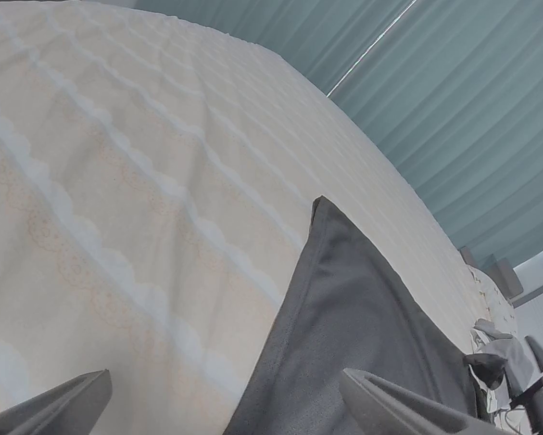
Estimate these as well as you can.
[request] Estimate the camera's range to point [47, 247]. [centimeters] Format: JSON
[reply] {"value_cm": 9.8}
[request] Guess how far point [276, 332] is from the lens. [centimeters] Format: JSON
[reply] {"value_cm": 16.2}
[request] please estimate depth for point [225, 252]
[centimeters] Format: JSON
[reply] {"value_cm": 17.8}
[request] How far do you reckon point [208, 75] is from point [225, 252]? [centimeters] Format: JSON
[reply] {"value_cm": 34.0}
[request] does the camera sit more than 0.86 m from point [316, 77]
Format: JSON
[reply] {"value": true}
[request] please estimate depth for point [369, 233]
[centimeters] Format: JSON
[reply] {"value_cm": 38.9}
